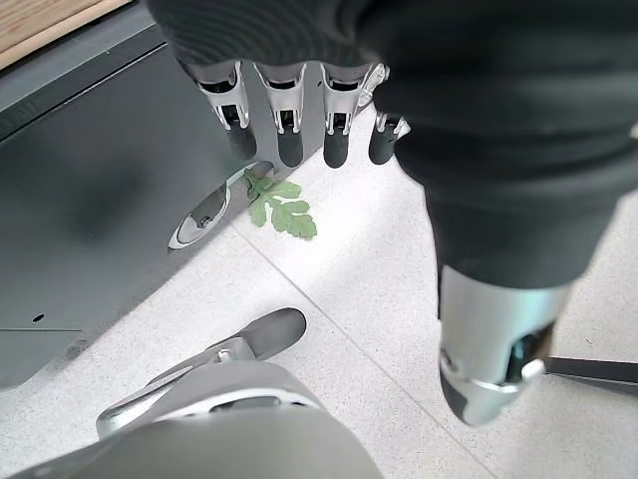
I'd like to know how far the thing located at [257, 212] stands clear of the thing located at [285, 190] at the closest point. ~0.021 m.
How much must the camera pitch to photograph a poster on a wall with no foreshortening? ~64°.
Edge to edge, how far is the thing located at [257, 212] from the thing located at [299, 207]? ~0.039 m.
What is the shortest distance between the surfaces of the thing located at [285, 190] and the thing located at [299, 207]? ~0.009 m.
